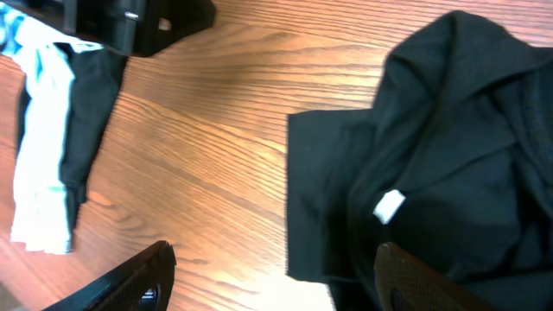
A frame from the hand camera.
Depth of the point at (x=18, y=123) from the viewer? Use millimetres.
503 mm
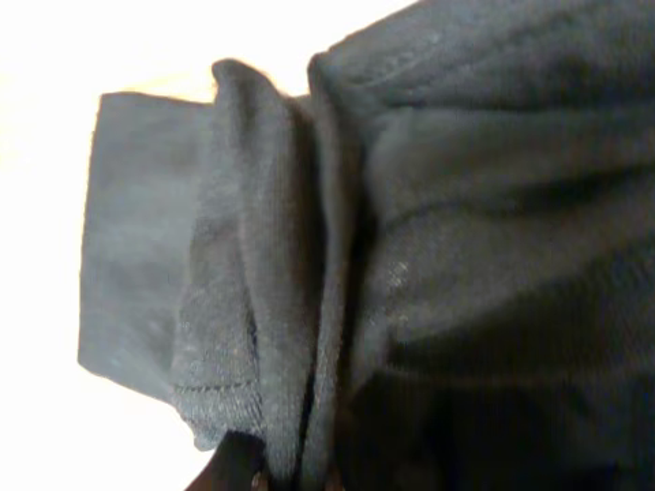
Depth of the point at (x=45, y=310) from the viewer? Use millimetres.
303 mm
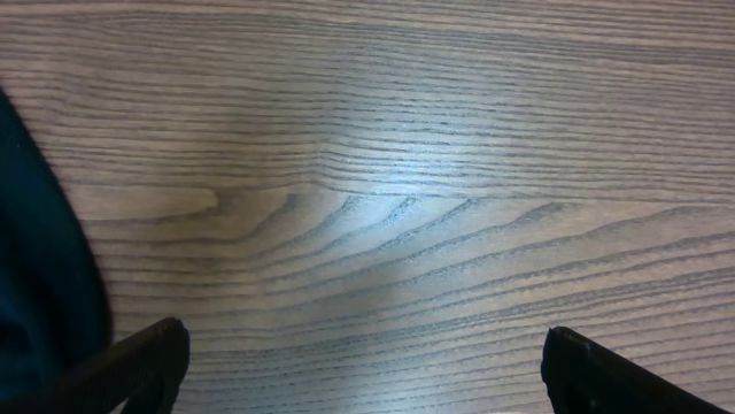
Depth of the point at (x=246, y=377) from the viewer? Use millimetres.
191 mm
